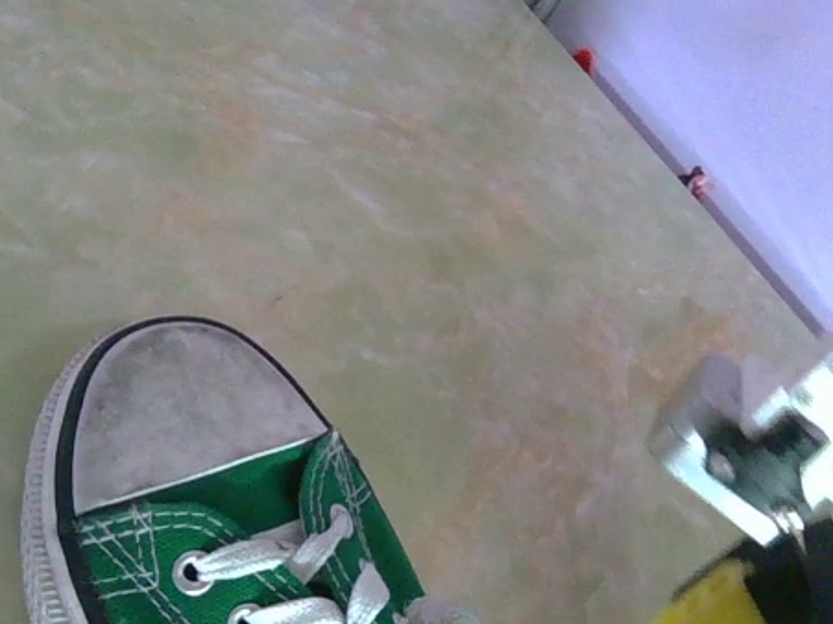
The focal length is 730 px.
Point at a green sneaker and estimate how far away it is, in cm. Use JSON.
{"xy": [213, 547], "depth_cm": 16.5}
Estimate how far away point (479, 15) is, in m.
0.604
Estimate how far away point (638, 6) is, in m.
0.685
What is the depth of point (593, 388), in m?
0.362
